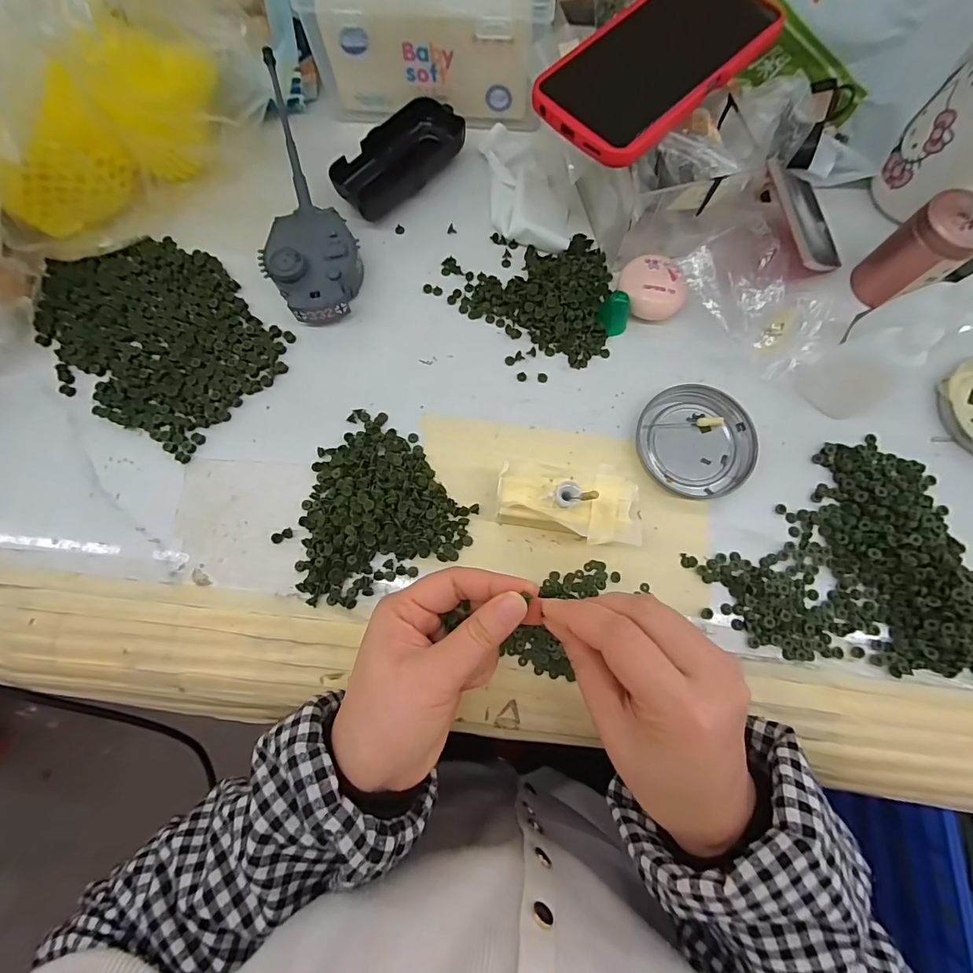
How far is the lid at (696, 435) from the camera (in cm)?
31.2
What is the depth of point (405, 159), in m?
0.345
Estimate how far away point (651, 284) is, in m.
0.317
